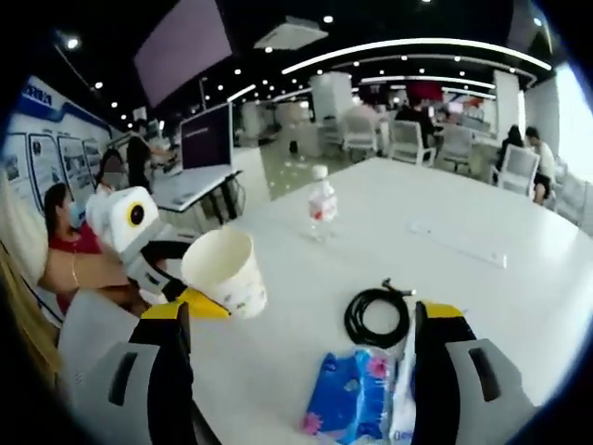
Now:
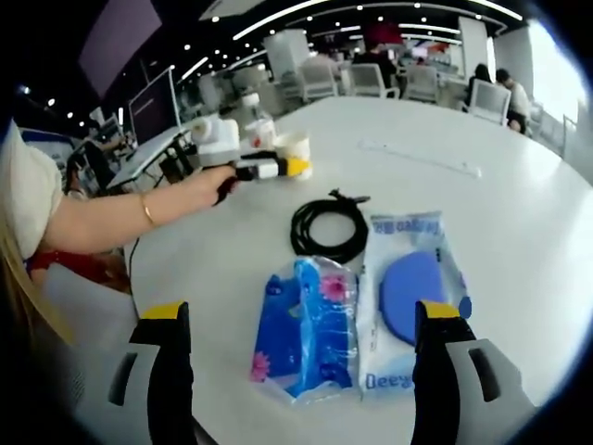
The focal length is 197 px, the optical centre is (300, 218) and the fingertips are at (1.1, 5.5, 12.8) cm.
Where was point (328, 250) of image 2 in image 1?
[377, 337]
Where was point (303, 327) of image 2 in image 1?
[358, 401]
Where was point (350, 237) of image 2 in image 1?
[396, 327]
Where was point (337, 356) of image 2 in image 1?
[374, 418]
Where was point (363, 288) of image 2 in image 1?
[402, 371]
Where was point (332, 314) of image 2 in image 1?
[374, 388]
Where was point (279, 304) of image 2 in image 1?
[334, 379]
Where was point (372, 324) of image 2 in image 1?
[404, 397]
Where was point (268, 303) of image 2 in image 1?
[323, 376]
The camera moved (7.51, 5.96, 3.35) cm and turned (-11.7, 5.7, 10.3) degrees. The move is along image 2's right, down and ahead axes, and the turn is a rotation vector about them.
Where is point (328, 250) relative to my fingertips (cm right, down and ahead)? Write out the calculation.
In image 1: (377, 337)
Lens distortion: too large to triangulate
Depth by eye ≈ 23.2 cm
Right of the camera = (x - centre x) · depth / focal length = (328 - 300) · 23.2 / 197 = 3.3 cm
Down from the camera = (y - centre y) · depth / focal length = (250 - 218) · 23.2 / 197 = 3.8 cm
Offset = (right, down, depth) - fingertips = (3.3, 3.8, 23.2) - (1.1, 5.5, 12.8) = (2.2, -1.7, 10.4) cm
Is that point where the fingertips would close? no
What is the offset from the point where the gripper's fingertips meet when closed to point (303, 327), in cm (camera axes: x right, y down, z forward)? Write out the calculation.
In image 1: (358, 401)
Lens distortion: too large to triangulate
Depth by eye ≈ 14.5 cm
Right of the camera ≈ 0.3 cm
Down from the camera ≈ 9.0 cm
Offset = (right, down, depth) - fingertips = (0.3, 9.0, 14.5) - (1.1, 5.5, 12.8) = (-0.8, 3.5, 1.7) cm
Is that point where the fingertips would close? no
